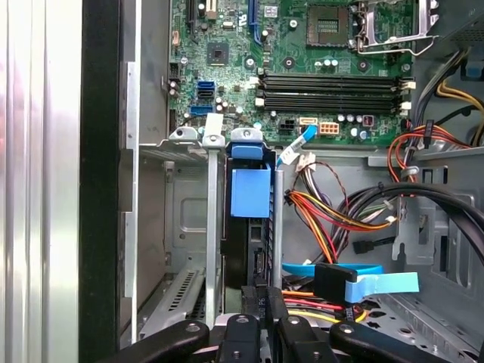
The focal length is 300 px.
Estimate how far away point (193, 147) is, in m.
0.191
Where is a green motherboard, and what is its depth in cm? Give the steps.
Position in the image: (225, 47)
Endpoints: (170, 70), (410, 73)
Size in the image = sqrt((410 - 170)^2 + (73 - 70)^2) = 240 px
True size ≈ 24.4 cm
Distance = focal length * true size / size in the image = 300 * 24.4 / 240 = 30.5 cm
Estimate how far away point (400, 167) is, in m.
0.301
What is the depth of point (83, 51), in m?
0.145
